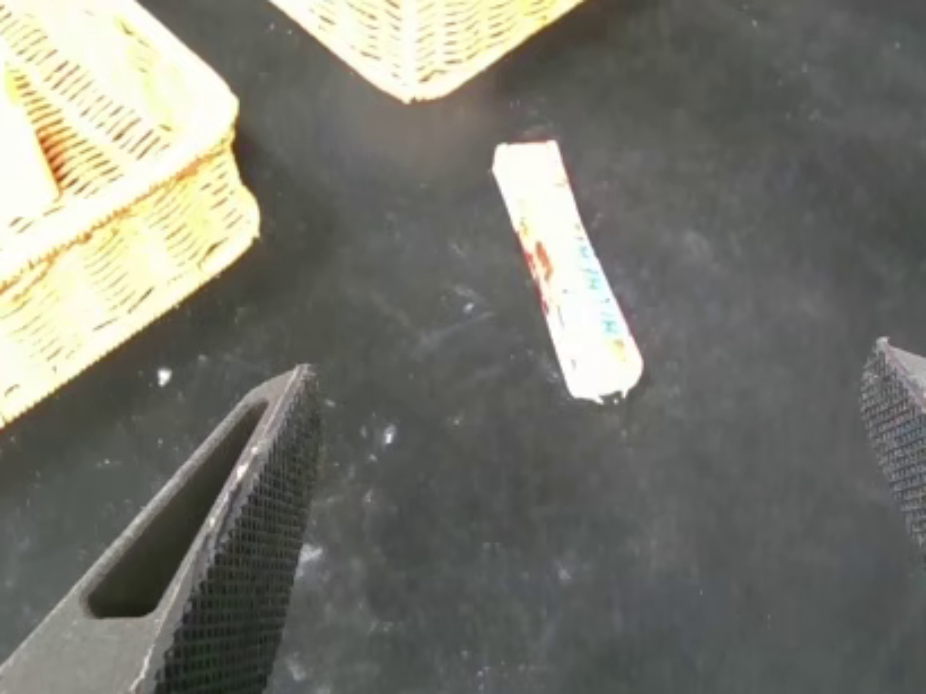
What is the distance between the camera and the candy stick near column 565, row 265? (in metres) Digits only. 0.31
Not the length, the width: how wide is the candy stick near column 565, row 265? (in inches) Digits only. 1
